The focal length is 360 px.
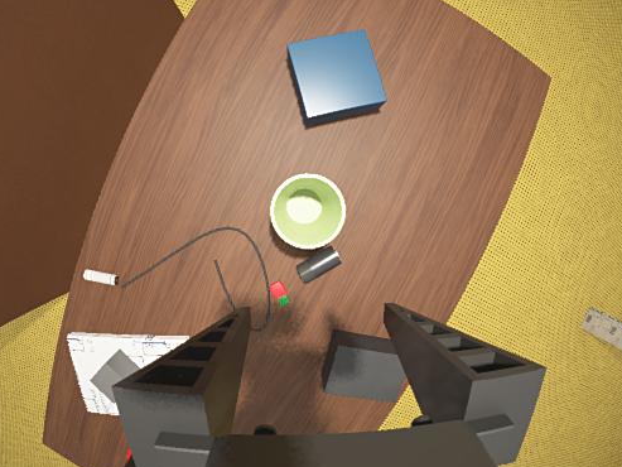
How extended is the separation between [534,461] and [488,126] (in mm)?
1769

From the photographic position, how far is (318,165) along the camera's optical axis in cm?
43.7

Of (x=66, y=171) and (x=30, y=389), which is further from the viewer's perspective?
(x=30, y=389)

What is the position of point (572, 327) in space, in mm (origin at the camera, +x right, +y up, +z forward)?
(1111, -388, 1218)

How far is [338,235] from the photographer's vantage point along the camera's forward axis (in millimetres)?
448

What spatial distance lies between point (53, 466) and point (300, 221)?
1853mm

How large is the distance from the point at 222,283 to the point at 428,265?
26.8cm

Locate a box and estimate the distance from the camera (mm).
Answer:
(362, 367), 415 mm

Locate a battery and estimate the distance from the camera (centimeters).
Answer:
(318, 264), 42.5 centimeters

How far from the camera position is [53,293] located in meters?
0.928

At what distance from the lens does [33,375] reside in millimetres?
1124

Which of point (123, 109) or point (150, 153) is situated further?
point (123, 109)

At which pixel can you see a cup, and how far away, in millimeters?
(308, 211), 439 millimeters

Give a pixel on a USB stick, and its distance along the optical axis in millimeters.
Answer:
(279, 293), 445 millimeters

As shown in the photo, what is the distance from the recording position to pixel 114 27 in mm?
660

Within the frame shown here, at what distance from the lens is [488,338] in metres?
1.194

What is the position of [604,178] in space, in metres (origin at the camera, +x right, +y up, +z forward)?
(1.229, 0.234, 1.149)

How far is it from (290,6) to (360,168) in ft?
0.770

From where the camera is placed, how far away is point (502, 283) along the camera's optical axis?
1170 mm

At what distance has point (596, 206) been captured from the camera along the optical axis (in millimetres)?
1160

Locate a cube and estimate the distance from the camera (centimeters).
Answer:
(114, 372), 39.3 centimeters
